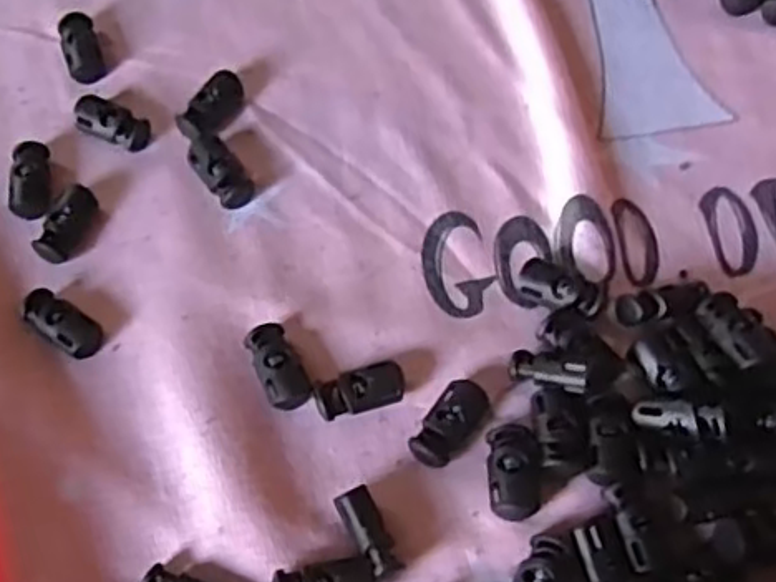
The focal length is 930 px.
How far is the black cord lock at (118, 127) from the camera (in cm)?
33.6
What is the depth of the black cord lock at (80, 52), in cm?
35.1
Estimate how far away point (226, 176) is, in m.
0.32
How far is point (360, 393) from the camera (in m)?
0.28
